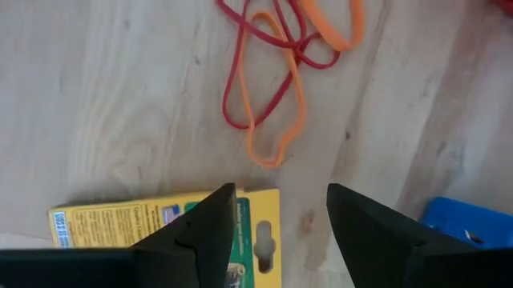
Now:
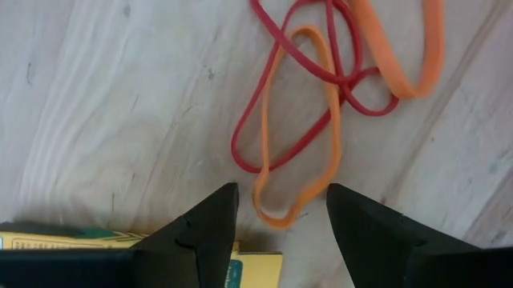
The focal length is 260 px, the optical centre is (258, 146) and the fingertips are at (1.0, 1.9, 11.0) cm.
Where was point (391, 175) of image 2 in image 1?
[349, 114]
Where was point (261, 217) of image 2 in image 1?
[257, 161]
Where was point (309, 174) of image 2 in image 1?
[285, 124]
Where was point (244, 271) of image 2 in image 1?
[251, 207]
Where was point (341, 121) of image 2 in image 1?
[301, 77]
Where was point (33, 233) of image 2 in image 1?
[85, 205]
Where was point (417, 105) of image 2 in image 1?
[355, 54]
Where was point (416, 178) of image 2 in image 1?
[368, 113]
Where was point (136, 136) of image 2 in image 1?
[150, 118]
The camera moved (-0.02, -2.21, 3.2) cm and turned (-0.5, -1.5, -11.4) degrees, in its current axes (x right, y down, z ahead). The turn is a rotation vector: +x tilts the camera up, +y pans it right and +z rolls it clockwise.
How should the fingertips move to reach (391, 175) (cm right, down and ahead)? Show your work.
In image 1: (349, 114)
Lens distortion: small
With the camera's turn undone = (349, 114) rotated by (0.5, 1.5, 11.4) degrees = (362, 131)
Parallax in y = 131 - 175 = -44 px
Pixels from centre = 131 - 146 = -15 px
Depth = (focal length × move down - pixels from centre × move ahead) / parallax = (260 × (-2.21) - (-15) × 3.2) / (-44) = (-574.6 - (-48)) / (-44) = -526.6 / (-44) = 12.0 cm
Right of the camera = (x - centre x) × depth / focal length = (391 - 258) × 12.0 / 260 = 6.1 cm
Down from the camera = (y - centre y) × depth / focal length = (175 - 146) × 12.0 / 260 = 1.3 cm
From the fingertips = (right, down, depth) - fingertips = (6.1, 1.3, 12.0) - (1.0, 1.9, 11.0) = (5.1, -0.6, 1.0) cm
Between the fingers? no
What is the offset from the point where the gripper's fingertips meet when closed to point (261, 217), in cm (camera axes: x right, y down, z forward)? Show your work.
In image 1: (257, 161)
Lens distortion: small
With the camera's turn undone = (257, 161) rotated by (0.5, 1.5, 11.4) degrees = (261, 159)
Parallax in y = 159 - 217 = -58 px
Pixels from centre = 159 - 146 = 13 px
Depth = (focal length × move down - pixels from centre × move ahead) / parallax = (260 × (-2.21) - 13 × 3.2) / (-58) = (-574.6 - 41.6) / (-58) = -616.2 / (-58) = 10.6 cm
Right of the camera = (x - centre x) × depth / focal length = (261 - 258) × 10.6 / 260 = 0.1 cm
Down from the camera = (y - centre y) × depth / focal length = (217 - 146) × 10.6 / 260 = 2.9 cm
From the fingertips = (right, down, depth) - fingertips = (0.1, 2.9, 10.6) - (1.0, 1.9, 11.0) = (-0.9, 1.0, -0.4) cm
Between the fingers? yes
